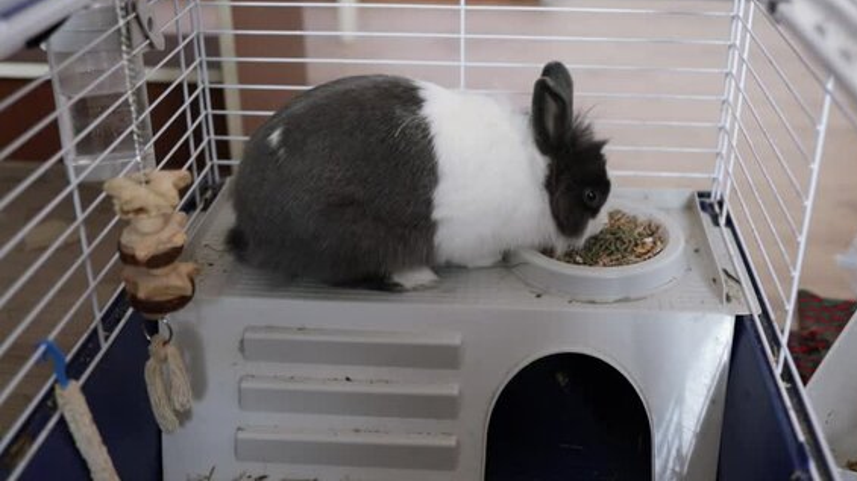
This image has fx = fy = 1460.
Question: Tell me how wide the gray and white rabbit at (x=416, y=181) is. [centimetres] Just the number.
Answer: 14.2

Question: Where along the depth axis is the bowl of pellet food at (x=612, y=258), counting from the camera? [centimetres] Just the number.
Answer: 105.3

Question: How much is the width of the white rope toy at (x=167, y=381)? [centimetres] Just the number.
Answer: 2.7

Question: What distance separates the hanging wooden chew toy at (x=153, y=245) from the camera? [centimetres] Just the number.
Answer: 87.5

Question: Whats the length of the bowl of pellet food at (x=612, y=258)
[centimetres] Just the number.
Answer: 11.9

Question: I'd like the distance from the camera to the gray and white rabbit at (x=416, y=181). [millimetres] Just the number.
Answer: 988

